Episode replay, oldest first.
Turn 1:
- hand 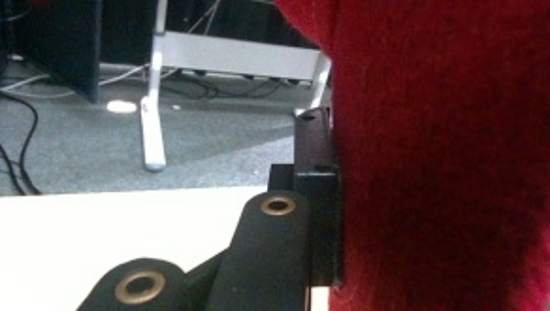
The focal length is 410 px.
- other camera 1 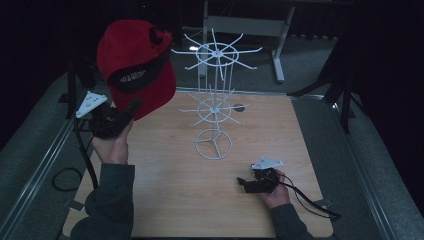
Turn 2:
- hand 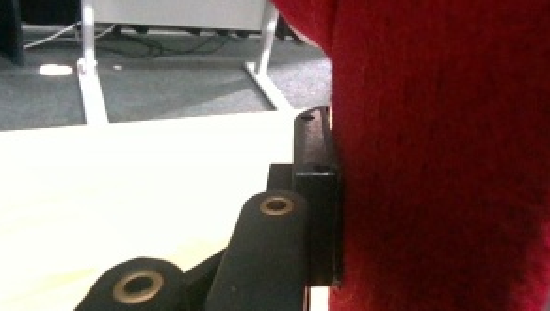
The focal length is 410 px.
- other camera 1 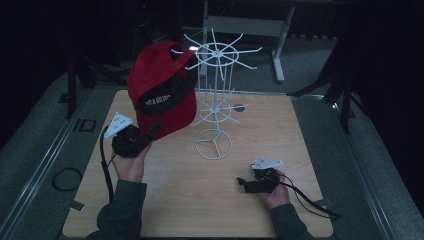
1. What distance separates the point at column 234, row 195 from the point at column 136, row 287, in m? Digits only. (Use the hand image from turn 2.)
0.36
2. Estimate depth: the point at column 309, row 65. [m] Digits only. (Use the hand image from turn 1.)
1.77
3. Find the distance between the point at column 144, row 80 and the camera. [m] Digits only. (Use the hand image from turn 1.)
1.99
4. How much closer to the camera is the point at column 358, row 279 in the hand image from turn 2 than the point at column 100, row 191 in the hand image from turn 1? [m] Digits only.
1.23
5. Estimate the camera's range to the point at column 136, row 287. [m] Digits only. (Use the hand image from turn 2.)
0.07
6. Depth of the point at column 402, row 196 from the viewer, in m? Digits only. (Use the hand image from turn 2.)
0.06
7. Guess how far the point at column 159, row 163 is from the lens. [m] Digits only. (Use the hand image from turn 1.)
1.44
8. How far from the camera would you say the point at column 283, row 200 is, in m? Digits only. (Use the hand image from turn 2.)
0.08
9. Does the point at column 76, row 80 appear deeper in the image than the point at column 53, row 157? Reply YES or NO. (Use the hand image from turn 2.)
YES.
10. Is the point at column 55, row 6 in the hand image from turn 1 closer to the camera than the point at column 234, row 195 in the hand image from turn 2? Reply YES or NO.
NO.
